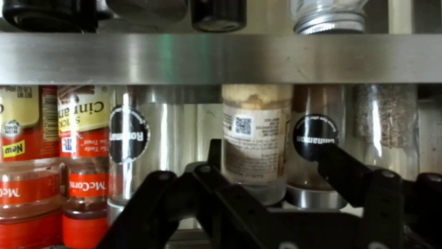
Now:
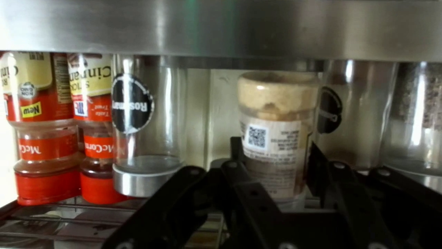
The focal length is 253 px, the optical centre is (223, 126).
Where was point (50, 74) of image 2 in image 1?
[37, 112]
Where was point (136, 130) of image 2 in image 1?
[132, 160]
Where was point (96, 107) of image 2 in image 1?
[85, 142]
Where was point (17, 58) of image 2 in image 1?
[4, 96]
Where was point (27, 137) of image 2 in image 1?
[6, 179]
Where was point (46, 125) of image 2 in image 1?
[28, 165]
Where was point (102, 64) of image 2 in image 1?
[94, 100]
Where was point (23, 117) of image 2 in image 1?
[4, 157]
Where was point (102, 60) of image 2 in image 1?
[94, 96]
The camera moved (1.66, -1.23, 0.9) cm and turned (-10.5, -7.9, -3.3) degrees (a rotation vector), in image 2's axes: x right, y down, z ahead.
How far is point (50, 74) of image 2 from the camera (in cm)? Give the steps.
Match in image 1: (37, 112)
Lens distortion: small
Without the rotation = (37, 112) rotated by (10.5, 7.9, 3.3) degrees = (84, 58)
Shift in x = 84 − 50 = 34 px
Pixels from centre = 84 − 223 = -139 px
Depth = (focal length × move right − pixels from centre × move ahead) ÷ shift = (253 × 1.66 − (-139) × 0.9) ÷ 34 = (419.98 − (-125.1)) ÷ 34 = 545.08 ÷ 34 = 16.0 cm
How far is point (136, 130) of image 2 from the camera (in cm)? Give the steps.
Match in image 1: (132, 160)
Lens distortion: small
Without the rotation = (132, 160) rotated by (10.5, 7.9, 3.3) degrees = (170, 109)
Shift in x = 170 − 136 = 34 px
Pixels from centre = 170 − 223 = -53 px
Depth = (focal length × move right − pixels from centre × move ahead) ÷ shift = (253 × 1.66 − (-53) × 0.9) ÷ 34 = (419.98 − (-47.7)) ÷ 34 = 467.68 ÷ 34 = 13.8 cm
